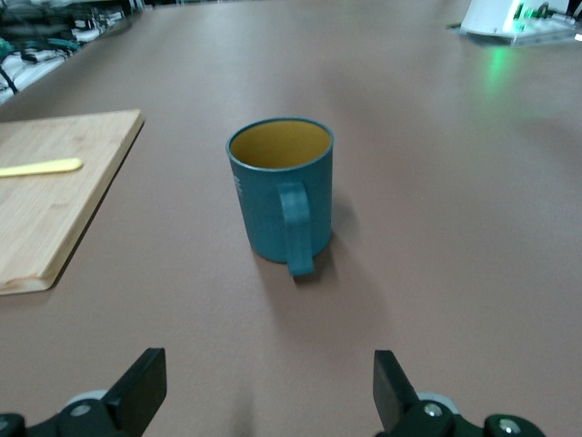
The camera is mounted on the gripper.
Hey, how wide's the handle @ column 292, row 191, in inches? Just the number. 0.7
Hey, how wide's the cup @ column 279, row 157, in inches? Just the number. 2.8
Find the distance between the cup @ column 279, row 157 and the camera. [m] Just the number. 0.310
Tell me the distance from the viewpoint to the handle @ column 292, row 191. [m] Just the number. 0.237
